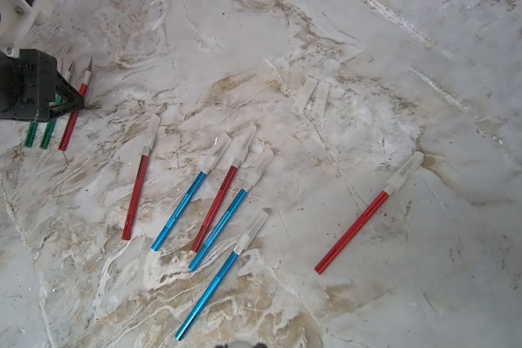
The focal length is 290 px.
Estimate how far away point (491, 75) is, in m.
0.285
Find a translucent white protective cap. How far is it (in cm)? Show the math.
Location: (400, 177)
Edges: (385, 192), (423, 153)
Size in pixels = √((423 − 385)² + (192 − 153)²) = 54 px
Physical size ≈ 4.8 cm
Depth = focal length × physical size ÷ size in pixels = 290 × 4.8 ÷ 54 = 25.8 cm
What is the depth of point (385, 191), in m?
0.270
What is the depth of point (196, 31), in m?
0.393
